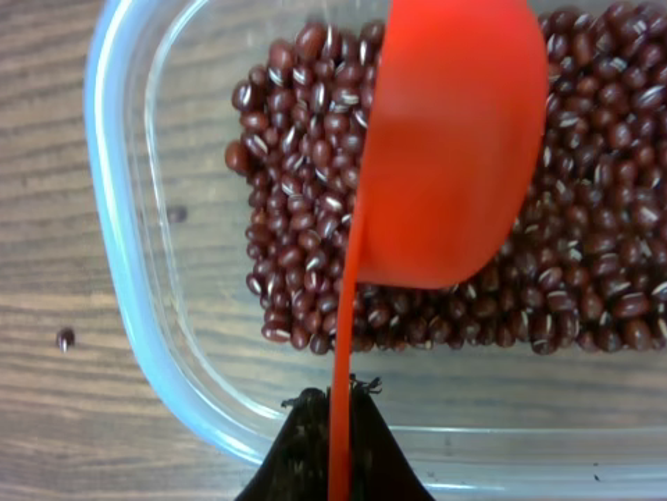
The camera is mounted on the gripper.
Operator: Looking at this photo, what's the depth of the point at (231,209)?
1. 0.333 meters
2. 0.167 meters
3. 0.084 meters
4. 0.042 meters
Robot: 2
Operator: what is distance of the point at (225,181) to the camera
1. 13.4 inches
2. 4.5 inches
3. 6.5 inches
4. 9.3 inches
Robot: 3
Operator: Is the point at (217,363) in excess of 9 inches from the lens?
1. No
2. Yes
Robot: 1
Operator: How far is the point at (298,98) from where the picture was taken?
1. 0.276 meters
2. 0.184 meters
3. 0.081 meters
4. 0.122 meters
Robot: 4
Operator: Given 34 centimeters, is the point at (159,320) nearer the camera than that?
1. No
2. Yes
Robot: 2
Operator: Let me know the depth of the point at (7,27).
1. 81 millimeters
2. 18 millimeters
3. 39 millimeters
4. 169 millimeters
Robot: 4
